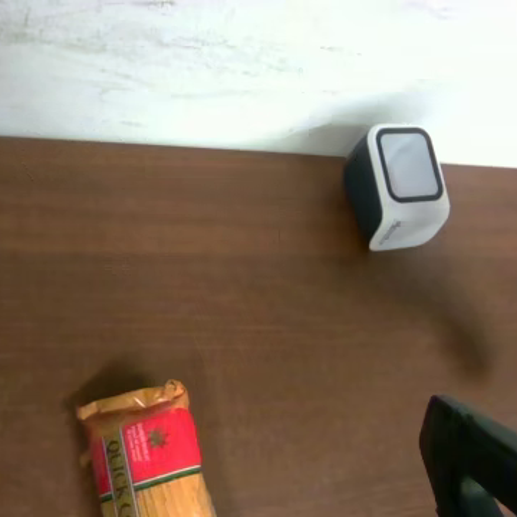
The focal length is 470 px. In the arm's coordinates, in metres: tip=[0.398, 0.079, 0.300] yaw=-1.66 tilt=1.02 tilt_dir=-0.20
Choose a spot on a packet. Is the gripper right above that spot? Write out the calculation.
Packet: at (144, 451)
Going straight down, the gripper lands at: (120, 515)
Error right in the image ≈ 0.012 m
Error up in the image ≈ 0.039 m
Image right, in the arm's axes = (cos(yaw), sin(yaw)) = (cos(-1.66), sin(-1.66)) = (-0.089, -0.996)
Image up, in the arm's axes = (-sin(yaw), cos(yaw)) = (0.996, -0.089)
Move = error right × image right + error up × image up = 0.012 × (-0.089, -0.996) + 0.039 × (0.996, -0.089) = (0.038, -0.015) m
Target = tip + move = (0.398, 0.079) + (0.038, -0.015) = (0.436, 0.064) m
Distance to move = √(0.038² + (-0.015)²) = 0.041 m
Lined up (within 0.02 m)? 0.041 ≥ 0.02, so no
